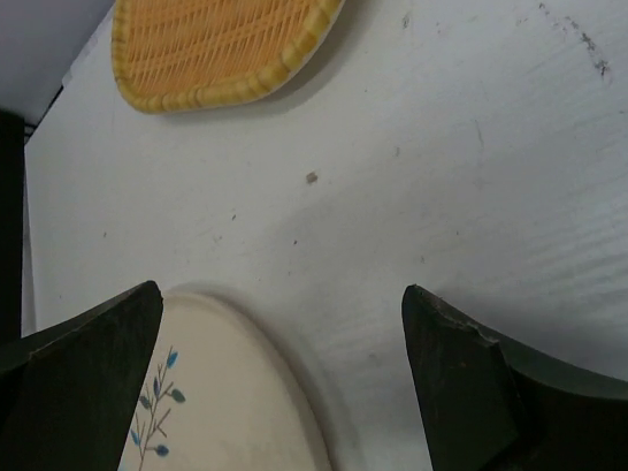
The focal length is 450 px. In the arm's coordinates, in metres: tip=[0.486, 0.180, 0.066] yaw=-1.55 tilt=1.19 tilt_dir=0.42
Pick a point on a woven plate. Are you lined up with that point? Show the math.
Woven plate: pixel (209, 35)
Where the gripper would land if it went straight down: (362, 299)
Gap right in the picture ≈ -0.083 m
Gap up in the picture ≈ 0.141 m
Picture right, in the arm's axes = (cos(yaw), sin(yaw)) = (cos(-1.55), sin(-1.55)) = (0.021, -1.000)
Picture up, in the arm's axes = (-sin(yaw), cos(yaw)) = (1.000, 0.021)
Move = gap right × picture right + gap up × picture up = -0.083 × (0.021, -1.000) + 0.141 × (1.000, 0.021) = (0.139, 0.086) m
Goal = tip + move = (0.486, 0.180) + (0.139, 0.086) = (0.625, 0.266) m
Distance to move = √(0.139² + 0.086²) = 0.163 m
Lined up (within 0.02 m)? 0.163 ≥ 0.02, so no
